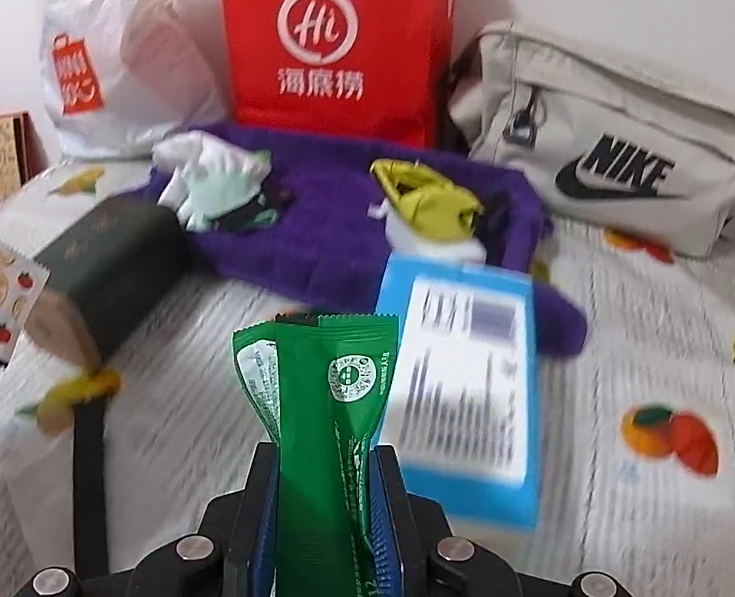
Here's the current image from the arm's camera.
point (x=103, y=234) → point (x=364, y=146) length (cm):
27.6
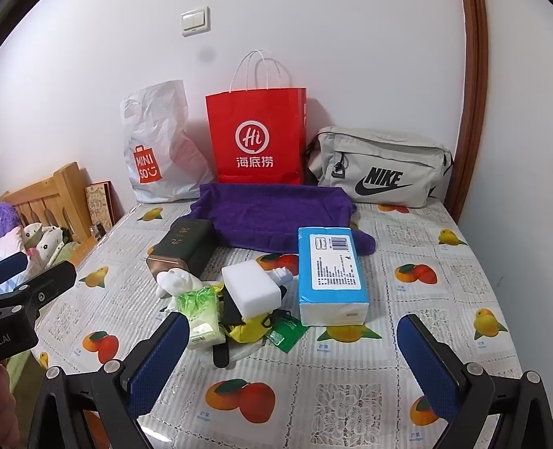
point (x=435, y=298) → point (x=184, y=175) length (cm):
61.5
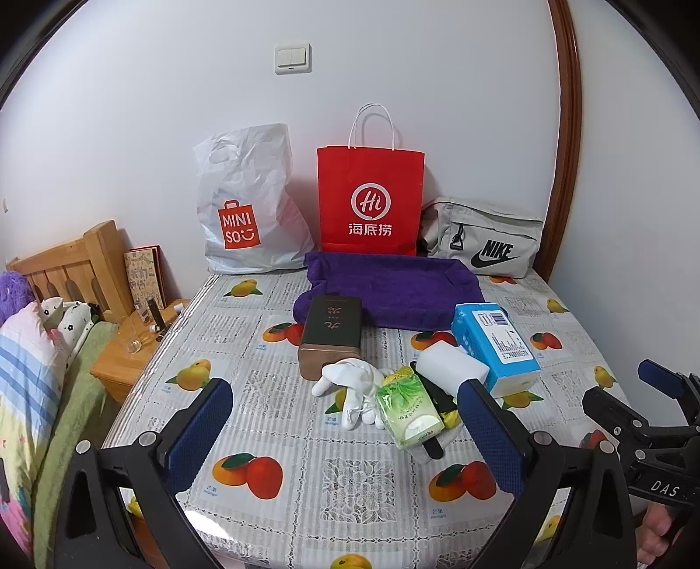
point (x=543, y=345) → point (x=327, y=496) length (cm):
46.0
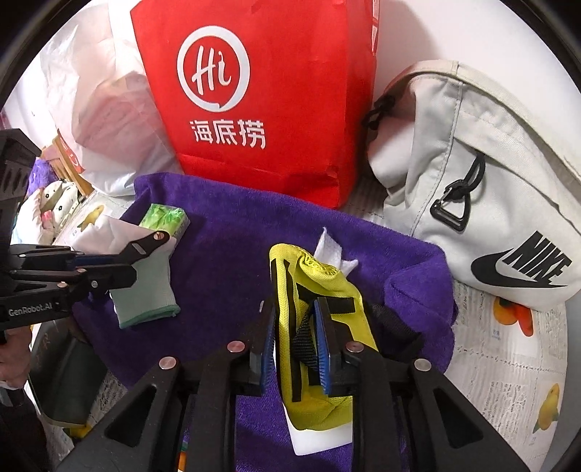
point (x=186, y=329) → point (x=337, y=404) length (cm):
13.6
